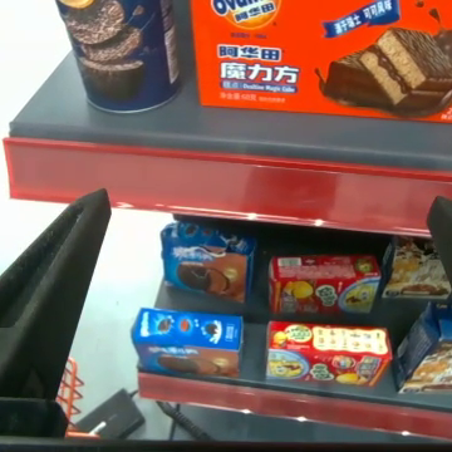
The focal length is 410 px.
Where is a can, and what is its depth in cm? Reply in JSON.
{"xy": [119, 30], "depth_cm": 22.9}
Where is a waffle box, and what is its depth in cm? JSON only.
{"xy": [379, 58], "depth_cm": 22.9}
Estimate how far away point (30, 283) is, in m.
0.091
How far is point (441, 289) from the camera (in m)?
0.616
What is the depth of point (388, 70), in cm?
23.4
